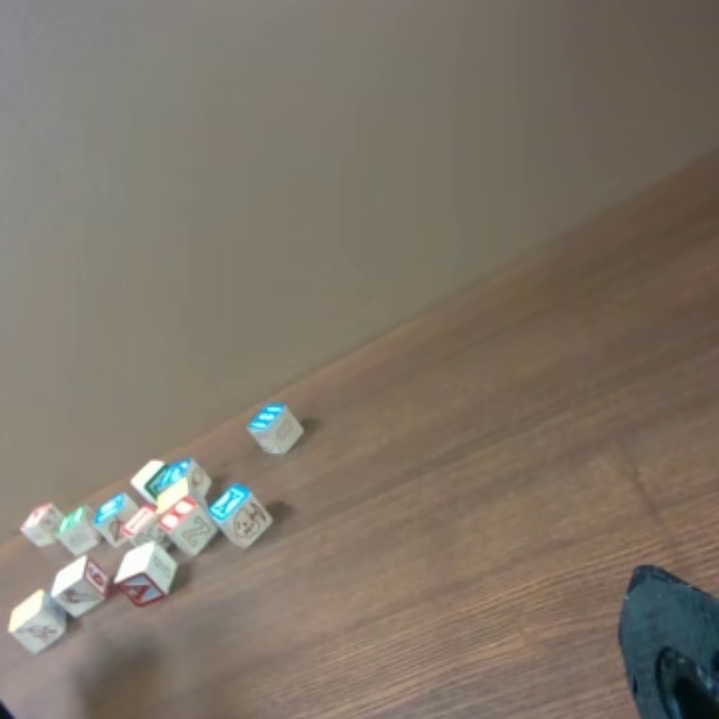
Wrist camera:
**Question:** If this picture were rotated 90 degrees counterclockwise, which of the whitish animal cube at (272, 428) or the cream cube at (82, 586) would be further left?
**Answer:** the whitish animal cube

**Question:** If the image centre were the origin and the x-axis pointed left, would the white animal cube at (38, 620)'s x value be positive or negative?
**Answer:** positive

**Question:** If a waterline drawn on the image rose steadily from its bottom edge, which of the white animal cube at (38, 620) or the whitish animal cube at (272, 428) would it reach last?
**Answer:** the whitish animal cube

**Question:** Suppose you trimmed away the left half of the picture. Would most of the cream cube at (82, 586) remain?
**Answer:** no

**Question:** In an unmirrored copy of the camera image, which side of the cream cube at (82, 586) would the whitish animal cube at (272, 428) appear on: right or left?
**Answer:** right

